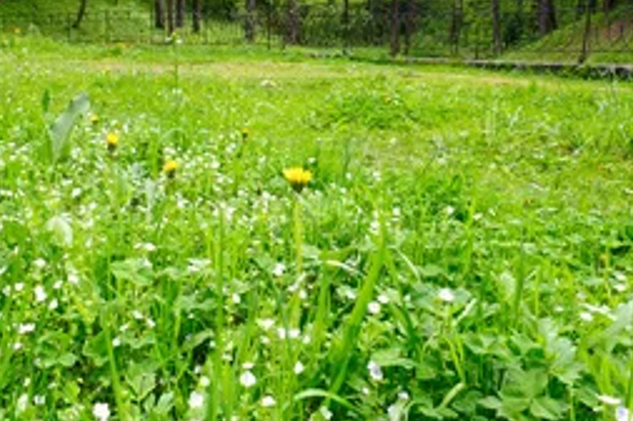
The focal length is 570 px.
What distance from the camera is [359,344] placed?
1.37 meters

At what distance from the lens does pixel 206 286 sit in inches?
65.0

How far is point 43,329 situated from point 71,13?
2224 cm

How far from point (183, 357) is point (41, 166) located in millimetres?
1495

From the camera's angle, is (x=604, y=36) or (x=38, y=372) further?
(x=604, y=36)

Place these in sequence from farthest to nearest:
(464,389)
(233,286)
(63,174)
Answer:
(63,174) → (233,286) → (464,389)

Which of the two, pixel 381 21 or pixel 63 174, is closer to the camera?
pixel 63 174

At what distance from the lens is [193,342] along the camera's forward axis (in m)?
1.45

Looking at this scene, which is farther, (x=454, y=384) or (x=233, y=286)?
(x=233, y=286)

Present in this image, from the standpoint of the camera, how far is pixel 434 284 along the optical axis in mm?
1797

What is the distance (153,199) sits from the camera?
6.94 feet

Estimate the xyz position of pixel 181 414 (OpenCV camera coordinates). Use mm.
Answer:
(-285, 404, 1172)

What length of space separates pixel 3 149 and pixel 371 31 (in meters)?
17.4

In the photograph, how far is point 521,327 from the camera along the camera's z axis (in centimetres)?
149

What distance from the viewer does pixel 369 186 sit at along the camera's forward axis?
2.81m

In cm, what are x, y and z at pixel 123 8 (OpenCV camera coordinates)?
(-903, -939, 2434)

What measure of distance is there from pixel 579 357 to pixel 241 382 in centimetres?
67

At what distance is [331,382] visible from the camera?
1.31 m

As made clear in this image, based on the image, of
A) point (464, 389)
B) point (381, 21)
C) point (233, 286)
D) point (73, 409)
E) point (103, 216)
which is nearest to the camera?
point (73, 409)

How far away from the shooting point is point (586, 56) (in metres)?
13.1

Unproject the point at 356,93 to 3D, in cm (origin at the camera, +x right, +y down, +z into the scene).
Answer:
(34, -118, 569)

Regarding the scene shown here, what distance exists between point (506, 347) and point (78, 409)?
883 mm

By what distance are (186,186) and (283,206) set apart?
0.50m
